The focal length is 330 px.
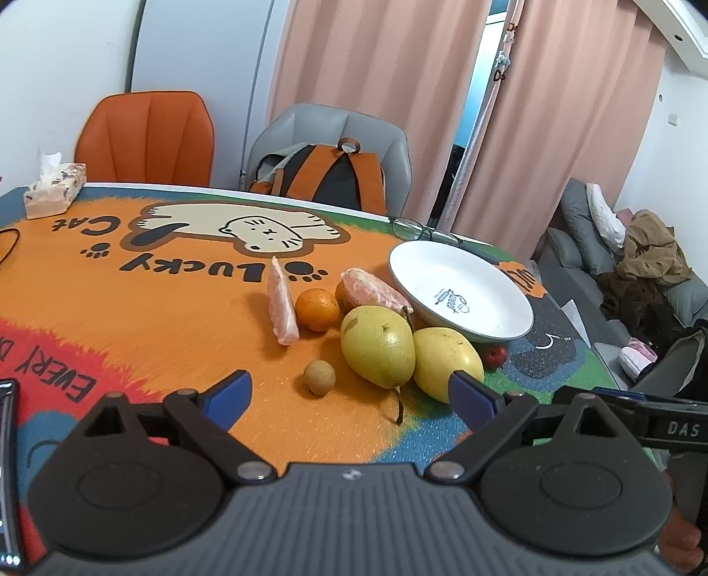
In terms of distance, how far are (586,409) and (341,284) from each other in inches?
10.80

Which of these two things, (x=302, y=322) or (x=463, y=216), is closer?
(x=302, y=322)

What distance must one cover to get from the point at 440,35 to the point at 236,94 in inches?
41.46

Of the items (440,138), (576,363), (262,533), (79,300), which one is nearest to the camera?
(262,533)

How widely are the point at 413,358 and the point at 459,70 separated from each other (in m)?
1.67

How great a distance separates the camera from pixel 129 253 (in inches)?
13.65

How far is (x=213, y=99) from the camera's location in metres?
0.91

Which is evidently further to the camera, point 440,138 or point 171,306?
point 440,138

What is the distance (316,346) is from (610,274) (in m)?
2.03

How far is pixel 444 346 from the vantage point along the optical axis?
26.7 cm

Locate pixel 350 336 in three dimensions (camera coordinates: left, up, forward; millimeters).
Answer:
(0, -34, 271)

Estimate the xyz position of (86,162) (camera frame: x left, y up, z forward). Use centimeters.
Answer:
(79.9, 40.2, 69.1)

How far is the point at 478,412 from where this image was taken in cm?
11.1

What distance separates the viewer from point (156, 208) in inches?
18.03

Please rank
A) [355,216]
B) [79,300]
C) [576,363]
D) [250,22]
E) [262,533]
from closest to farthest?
1. [262,533]
2. [79,300]
3. [576,363]
4. [355,216]
5. [250,22]

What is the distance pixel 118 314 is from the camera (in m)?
0.27

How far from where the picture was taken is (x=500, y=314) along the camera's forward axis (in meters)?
0.42

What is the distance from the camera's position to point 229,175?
1.08 m

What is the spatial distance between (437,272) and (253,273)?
10.07 inches

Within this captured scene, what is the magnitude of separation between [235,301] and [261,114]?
3.062 ft

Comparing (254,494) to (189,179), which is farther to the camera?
(189,179)

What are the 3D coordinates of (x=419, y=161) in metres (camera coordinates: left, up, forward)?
(-0.359, 0.703, 1.598)

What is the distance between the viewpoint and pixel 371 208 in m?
0.81
